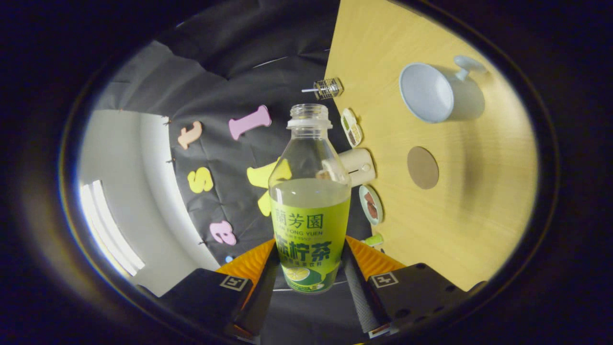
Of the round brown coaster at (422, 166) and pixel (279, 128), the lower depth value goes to the round brown coaster at (422, 166).
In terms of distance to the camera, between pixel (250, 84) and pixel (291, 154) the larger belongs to pixel (250, 84).
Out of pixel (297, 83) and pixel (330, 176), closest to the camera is pixel (330, 176).
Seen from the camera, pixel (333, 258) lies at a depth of 0.101 metres.
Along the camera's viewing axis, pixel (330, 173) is 0.094 metres out.
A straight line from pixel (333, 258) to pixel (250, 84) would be 1.052 metres long.
